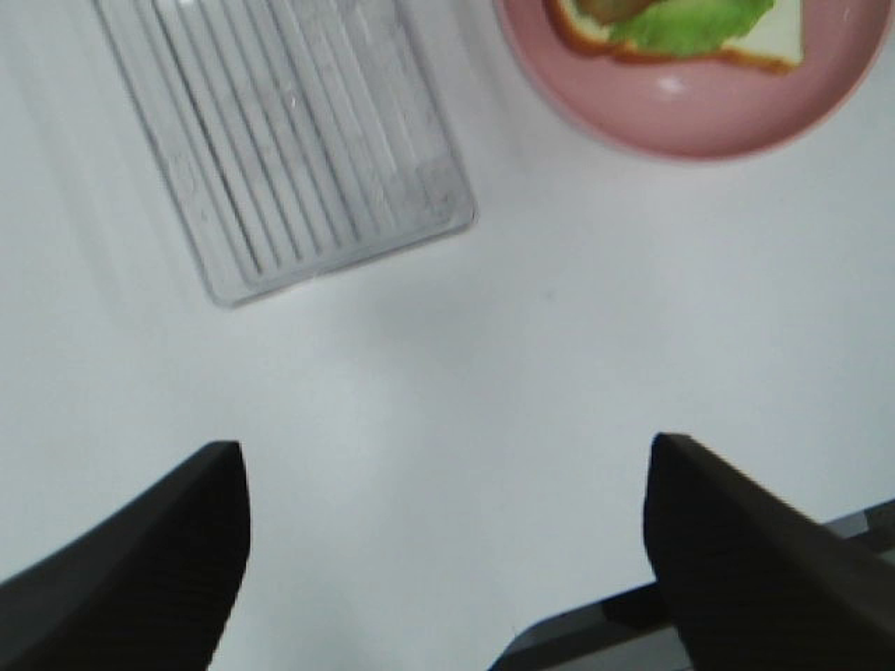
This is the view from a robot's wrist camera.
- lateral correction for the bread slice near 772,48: right: 17 centimetres
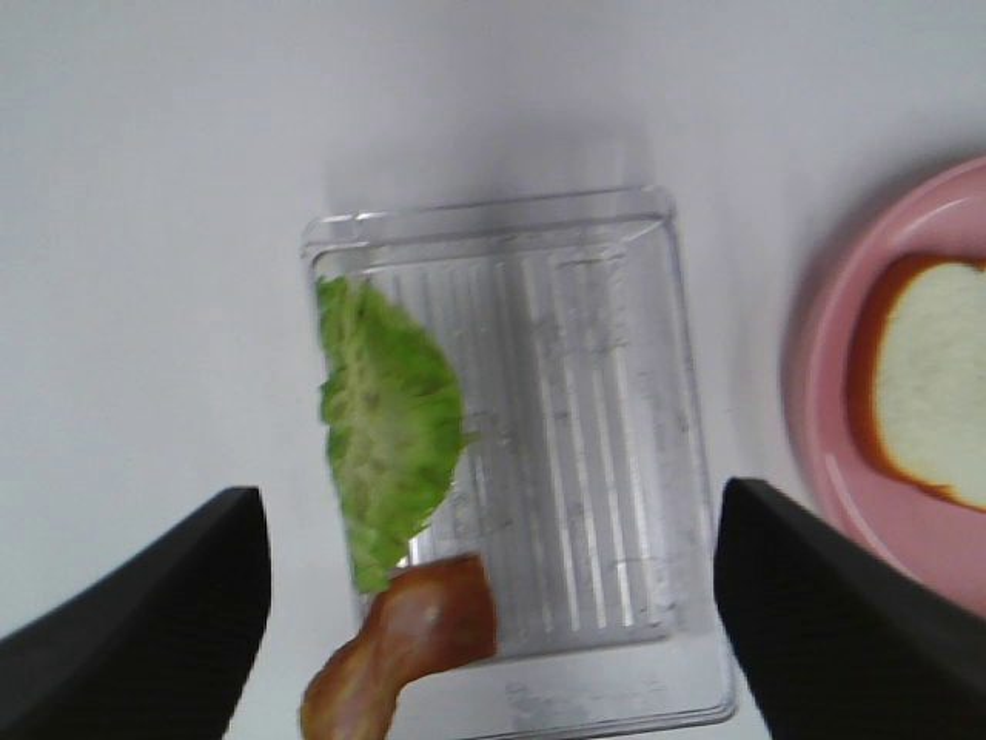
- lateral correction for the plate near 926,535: right: 19 centimetres
